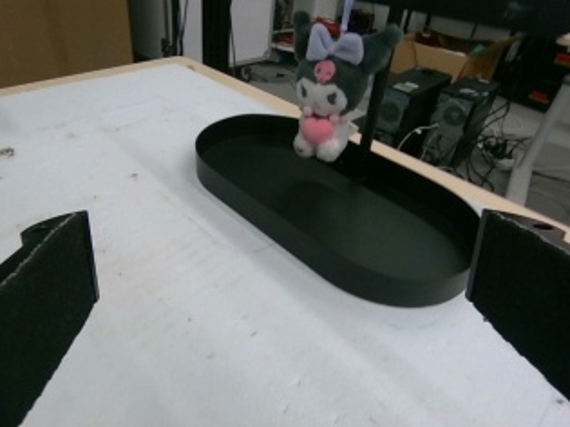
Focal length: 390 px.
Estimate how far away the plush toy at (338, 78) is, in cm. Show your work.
Real size: about 11.3 cm
Endpoints: (326, 159), (346, 32)
Size in pixels = sqrt((346 - 326)^2 + (159 - 32)^2) = 129 px
Depth = focal length * real size / size in pixels = 390 * 11.3 / 129 = 34.2 cm
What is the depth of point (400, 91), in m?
1.487
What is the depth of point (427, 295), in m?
0.273
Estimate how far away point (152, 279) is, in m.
0.293
